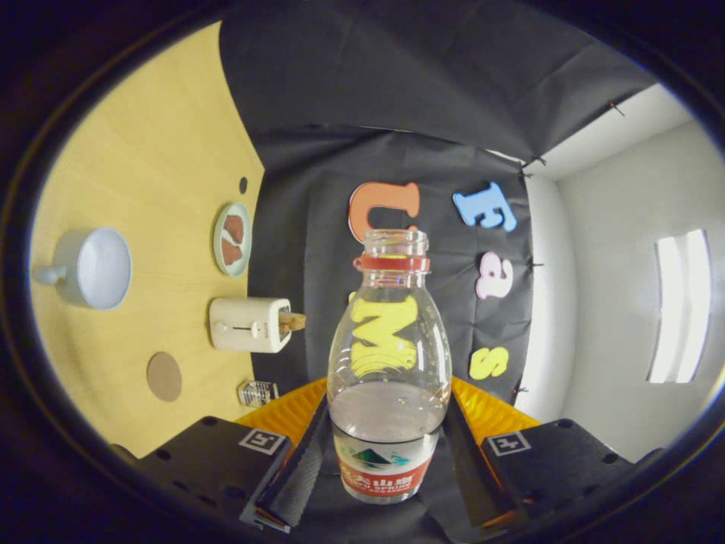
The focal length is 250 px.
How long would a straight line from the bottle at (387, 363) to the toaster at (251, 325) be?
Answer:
around 44.1 cm
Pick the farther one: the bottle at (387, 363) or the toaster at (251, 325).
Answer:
the toaster
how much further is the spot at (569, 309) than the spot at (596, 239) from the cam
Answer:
around 18.3 cm
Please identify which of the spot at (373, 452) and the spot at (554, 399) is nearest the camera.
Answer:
the spot at (373, 452)
